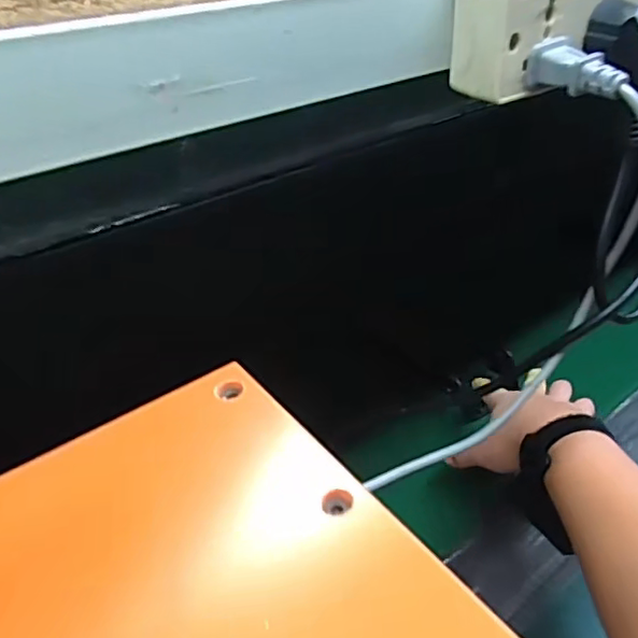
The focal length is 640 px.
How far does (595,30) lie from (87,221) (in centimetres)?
103.1

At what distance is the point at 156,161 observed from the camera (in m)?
1.202

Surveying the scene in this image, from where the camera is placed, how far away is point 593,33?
0.919ft

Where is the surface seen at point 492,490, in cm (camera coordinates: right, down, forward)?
(16.2, 15.8, 57.9)

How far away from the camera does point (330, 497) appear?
15.1cm

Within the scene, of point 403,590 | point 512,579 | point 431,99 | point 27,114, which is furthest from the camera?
point 431,99

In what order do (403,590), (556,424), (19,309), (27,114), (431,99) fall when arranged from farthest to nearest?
(431,99), (19,309), (556,424), (27,114), (403,590)

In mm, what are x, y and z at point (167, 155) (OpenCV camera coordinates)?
(-273, -304, 1209)

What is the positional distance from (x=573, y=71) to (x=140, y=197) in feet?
3.428

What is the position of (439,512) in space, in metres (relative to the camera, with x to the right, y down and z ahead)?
(0.112, 0.176, 0.578)

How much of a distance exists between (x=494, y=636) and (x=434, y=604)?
0.043 ft

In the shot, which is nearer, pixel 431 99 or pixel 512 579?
pixel 512 579

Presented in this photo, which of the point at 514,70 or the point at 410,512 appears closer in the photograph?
the point at 514,70

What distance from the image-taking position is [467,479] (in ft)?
1.957

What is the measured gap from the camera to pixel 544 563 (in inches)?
19.98

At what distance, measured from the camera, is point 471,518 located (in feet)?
1.859

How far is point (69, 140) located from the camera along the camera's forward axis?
20.6cm

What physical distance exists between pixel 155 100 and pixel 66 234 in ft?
3.321

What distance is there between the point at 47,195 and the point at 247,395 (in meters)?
1.063

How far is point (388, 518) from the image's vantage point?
5.65 inches

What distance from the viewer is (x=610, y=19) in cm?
27.4

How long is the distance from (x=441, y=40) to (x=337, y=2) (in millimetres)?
58
